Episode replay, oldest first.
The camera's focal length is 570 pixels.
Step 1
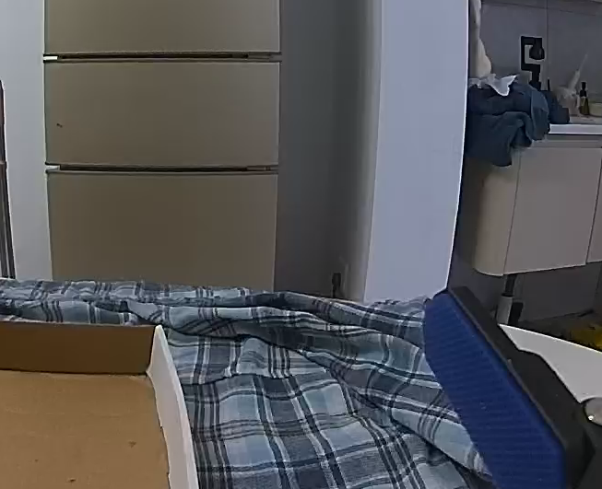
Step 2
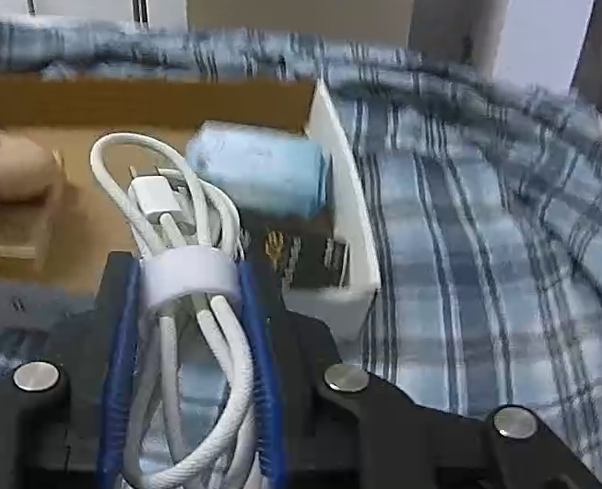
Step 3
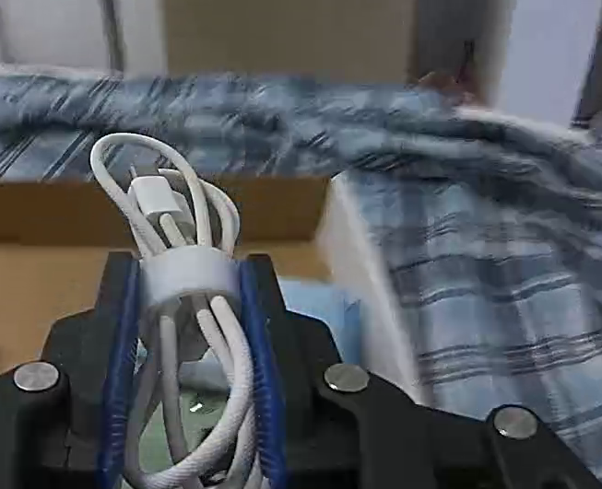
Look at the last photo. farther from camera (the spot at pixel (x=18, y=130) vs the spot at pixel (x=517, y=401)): spot at pixel (x=18, y=130)
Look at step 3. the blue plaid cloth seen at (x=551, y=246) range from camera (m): 0.29
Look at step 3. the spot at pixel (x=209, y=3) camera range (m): 1.06
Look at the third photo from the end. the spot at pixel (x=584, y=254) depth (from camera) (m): 1.62
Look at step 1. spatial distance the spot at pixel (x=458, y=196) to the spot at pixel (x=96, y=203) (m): 0.91
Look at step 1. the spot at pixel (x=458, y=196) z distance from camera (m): 1.46
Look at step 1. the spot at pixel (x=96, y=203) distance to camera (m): 1.22
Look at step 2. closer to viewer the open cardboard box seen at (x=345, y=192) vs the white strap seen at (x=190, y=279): white strap
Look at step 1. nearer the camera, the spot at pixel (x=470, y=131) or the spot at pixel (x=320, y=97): spot at pixel (x=470, y=131)
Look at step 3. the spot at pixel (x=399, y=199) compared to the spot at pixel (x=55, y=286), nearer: spot at pixel (x=55, y=286)
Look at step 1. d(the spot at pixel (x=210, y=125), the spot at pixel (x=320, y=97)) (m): 0.62
